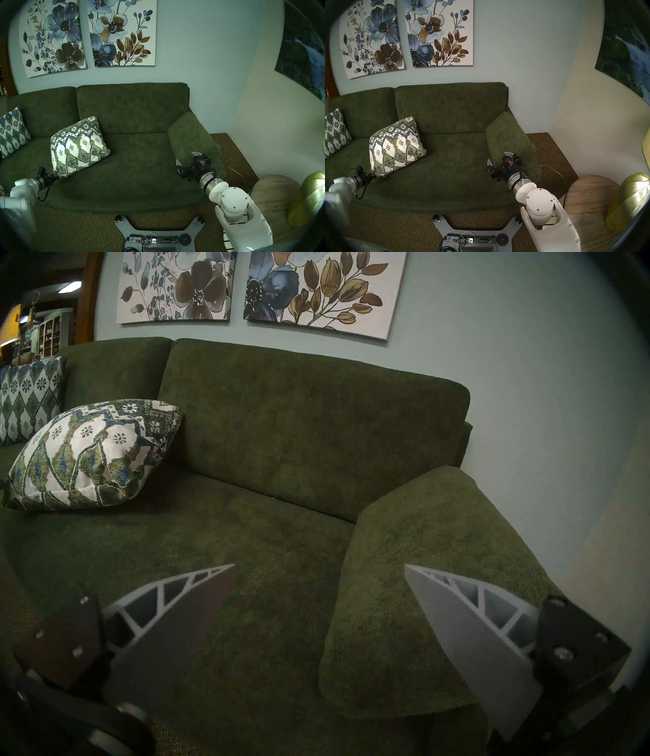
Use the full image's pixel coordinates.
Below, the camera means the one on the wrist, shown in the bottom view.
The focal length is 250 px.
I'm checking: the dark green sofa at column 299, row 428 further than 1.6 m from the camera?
no

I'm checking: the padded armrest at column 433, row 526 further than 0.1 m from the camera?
yes

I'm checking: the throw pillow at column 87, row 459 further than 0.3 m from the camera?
yes

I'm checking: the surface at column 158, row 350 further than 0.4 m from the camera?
yes

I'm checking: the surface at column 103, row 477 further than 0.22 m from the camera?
yes

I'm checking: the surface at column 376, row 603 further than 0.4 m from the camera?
no

